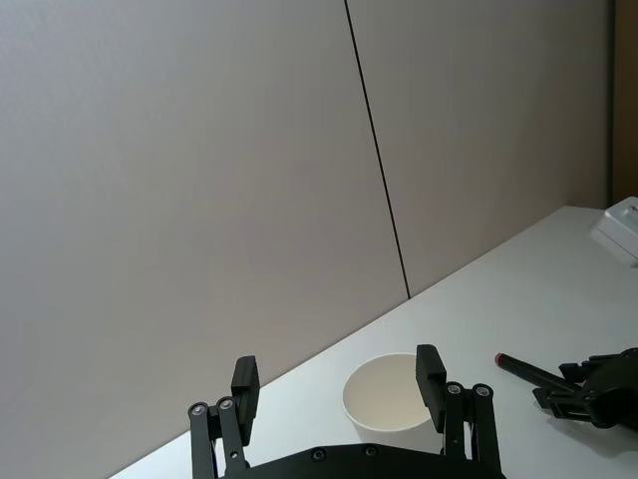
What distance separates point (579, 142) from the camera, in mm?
795 mm
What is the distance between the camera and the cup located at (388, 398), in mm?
339 mm
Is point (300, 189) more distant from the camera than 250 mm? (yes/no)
yes
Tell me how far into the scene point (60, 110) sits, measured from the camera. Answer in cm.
36.2 cm
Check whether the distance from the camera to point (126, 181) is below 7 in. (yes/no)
no
